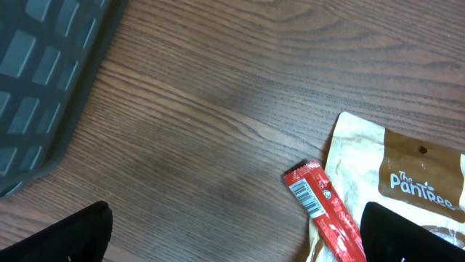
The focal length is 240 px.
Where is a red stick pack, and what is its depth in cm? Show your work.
Location: (307, 181)
Edge pixels: (315, 224), (343, 206)
Size in pixels = √((343 − 315)² + (224 − 206)²) = 33 px
True size ≈ 2.8 cm
Distance from the camera = focal length × true size / size in pixels = 240 × 2.8 / 33 = 20.4 cm
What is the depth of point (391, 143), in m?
0.211
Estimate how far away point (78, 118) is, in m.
0.226
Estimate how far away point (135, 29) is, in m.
0.232
